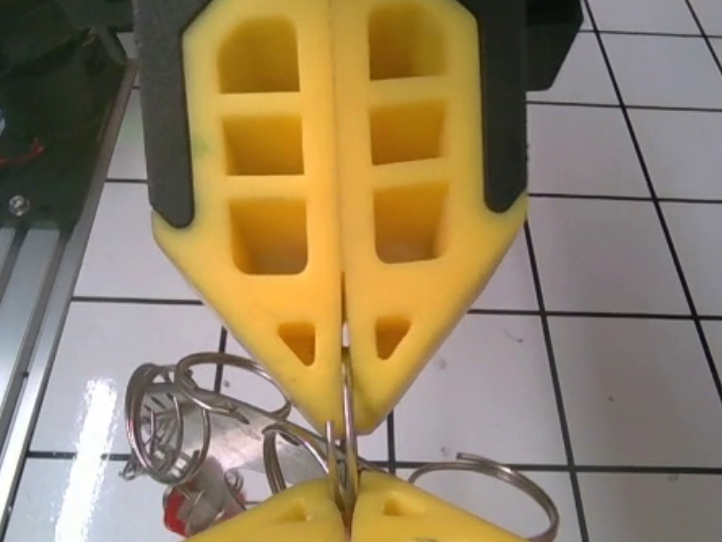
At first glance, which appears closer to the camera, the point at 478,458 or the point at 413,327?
the point at 413,327

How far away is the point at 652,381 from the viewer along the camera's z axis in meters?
0.39

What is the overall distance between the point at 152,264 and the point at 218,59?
0.35 metres

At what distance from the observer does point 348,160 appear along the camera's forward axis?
85 mm

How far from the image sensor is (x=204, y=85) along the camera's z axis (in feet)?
0.28

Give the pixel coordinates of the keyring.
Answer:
(207, 394)

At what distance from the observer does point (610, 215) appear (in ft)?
1.52

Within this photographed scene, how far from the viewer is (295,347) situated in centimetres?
8.8

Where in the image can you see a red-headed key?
[200, 507]

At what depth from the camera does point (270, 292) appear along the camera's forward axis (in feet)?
0.28

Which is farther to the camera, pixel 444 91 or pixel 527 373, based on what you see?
pixel 527 373

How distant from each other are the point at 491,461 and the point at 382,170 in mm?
302

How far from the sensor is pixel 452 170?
0.09m

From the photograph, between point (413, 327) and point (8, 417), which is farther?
point (8, 417)

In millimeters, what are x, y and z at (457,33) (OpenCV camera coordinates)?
(13, -31, 85)

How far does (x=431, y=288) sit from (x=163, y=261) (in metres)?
0.36

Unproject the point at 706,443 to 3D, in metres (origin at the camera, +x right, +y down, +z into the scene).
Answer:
(0.197, 0.099, 0.371)

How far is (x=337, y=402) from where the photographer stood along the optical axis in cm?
8.6

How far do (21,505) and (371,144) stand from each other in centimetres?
32.6
